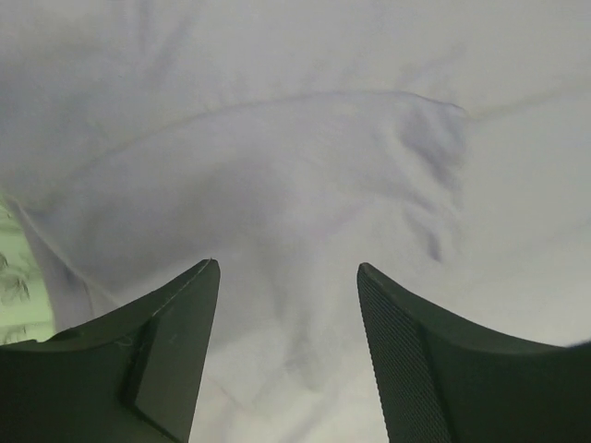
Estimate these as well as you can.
the point at [266, 268] depth value: 20.6 centimetres
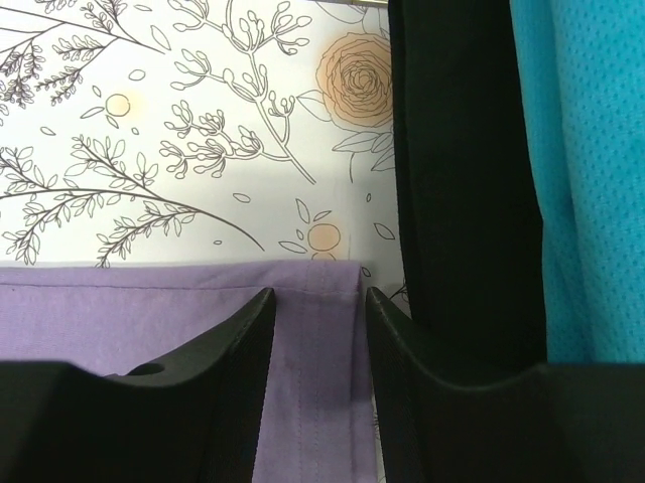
the point at [293, 223] depth value: 15.6 centimetres
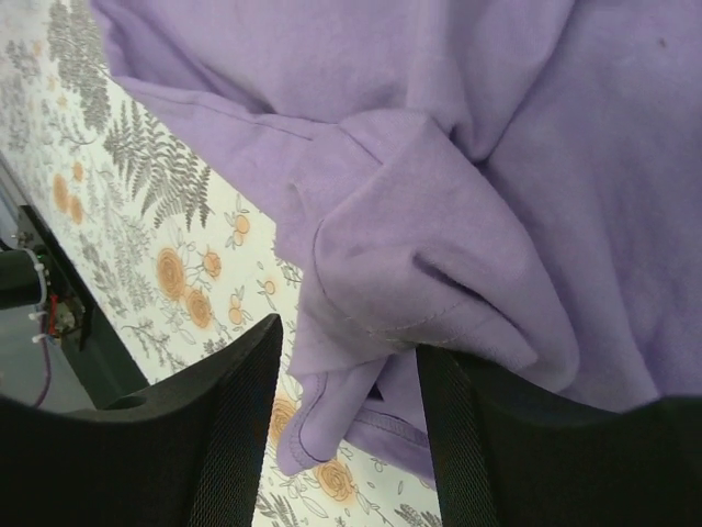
the point at [326, 286] depth value: 12.5 centimetres
